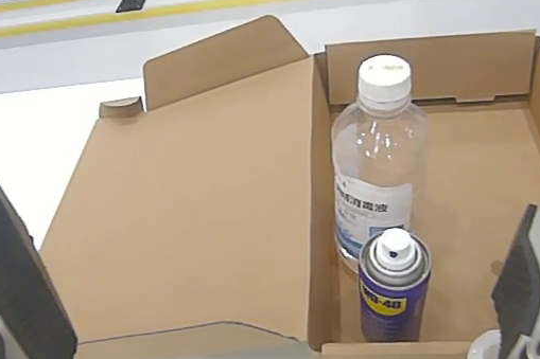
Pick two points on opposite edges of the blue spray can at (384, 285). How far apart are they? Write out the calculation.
Actual size ≈ 4.0 cm
Edges: (360, 285), (428, 285)
Size in pixels = 428 − 360 = 68 px
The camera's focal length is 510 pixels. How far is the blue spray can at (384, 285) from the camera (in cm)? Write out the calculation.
Distance = focal length × actual size / size in pixels = 510 × 4.0 / 68 = 30.0 cm
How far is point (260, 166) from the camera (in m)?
0.43
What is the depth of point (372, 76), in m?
0.29
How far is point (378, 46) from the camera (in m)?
0.50
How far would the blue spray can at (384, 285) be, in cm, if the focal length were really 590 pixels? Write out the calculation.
Distance = focal length × actual size / size in pixels = 590 × 4.0 / 68 = 34.7 cm
